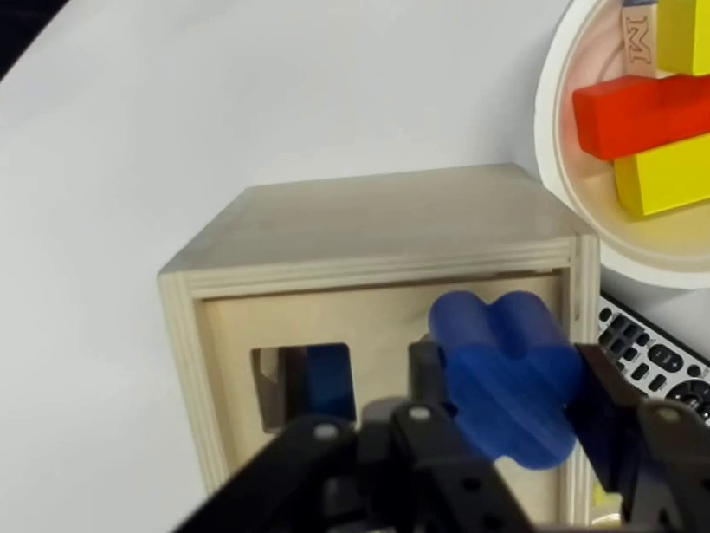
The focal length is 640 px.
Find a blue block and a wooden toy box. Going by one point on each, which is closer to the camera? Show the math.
Blue block: at (511, 358), depth ≈ 15.9 cm
Wooden toy box: at (326, 258), depth ≈ 19.5 cm
Depths: 15.9 < 19.5
Answer: blue block
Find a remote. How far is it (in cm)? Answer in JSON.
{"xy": [661, 367], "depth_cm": 34.3}
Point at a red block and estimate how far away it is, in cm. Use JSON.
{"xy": [638, 113], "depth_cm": 27.7}
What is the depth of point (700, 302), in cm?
35.3
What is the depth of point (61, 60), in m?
0.306
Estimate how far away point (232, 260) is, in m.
0.200
